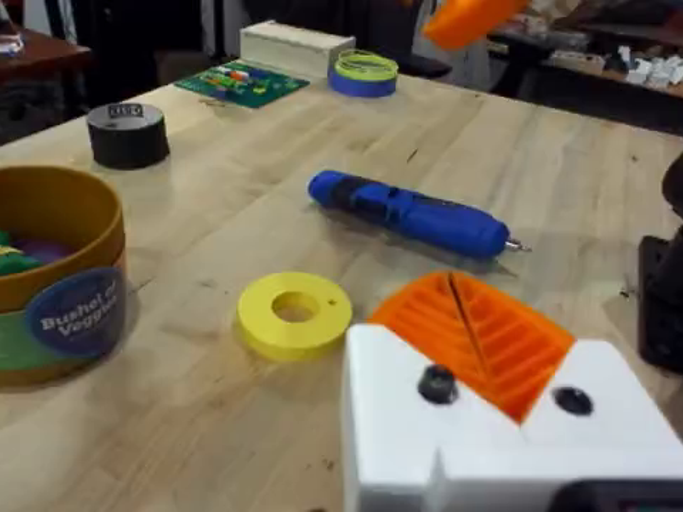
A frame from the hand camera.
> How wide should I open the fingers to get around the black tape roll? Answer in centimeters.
The black tape roll: about 8.1 centimeters.
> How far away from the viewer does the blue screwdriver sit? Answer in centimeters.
I'd say 49.5 centimeters.
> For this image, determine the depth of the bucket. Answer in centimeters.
Close to 28.5 centimeters.
